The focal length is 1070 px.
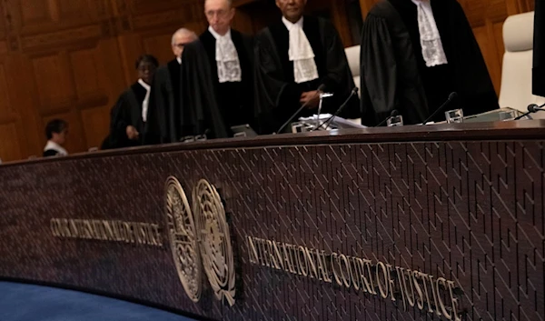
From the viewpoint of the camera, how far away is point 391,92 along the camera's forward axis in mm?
5992

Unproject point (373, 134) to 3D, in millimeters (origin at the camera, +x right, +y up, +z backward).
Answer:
(341, 89, -3615)

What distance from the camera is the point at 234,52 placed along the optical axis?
26.4ft

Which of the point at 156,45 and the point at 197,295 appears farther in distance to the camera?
the point at 156,45

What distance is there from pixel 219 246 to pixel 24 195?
3.36m

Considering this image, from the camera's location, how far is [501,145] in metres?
2.85

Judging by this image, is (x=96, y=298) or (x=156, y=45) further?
(x=156, y=45)

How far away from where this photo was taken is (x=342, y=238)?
13.1ft

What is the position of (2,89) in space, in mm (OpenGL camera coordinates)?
(-3319, 870, -13195)

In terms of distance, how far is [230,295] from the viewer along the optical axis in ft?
17.0

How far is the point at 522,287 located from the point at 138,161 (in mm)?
3810

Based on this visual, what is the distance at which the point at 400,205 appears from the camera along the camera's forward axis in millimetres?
3510

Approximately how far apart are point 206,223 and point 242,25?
24.9 feet

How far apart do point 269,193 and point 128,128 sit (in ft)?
21.8

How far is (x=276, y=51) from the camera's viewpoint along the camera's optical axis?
7426mm

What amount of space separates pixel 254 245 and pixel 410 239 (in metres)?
1.52

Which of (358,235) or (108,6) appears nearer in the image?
(358,235)

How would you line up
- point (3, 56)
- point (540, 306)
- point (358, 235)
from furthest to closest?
point (3, 56) → point (358, 235) → point (540, 306)

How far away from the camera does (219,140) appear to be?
5.29 metres

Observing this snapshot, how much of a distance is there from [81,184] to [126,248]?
79 centimetres

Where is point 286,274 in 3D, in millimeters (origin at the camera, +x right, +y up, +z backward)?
(60, -483, -4570)

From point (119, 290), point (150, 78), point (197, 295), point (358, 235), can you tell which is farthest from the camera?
point (150, 78)

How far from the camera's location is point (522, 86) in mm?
7082
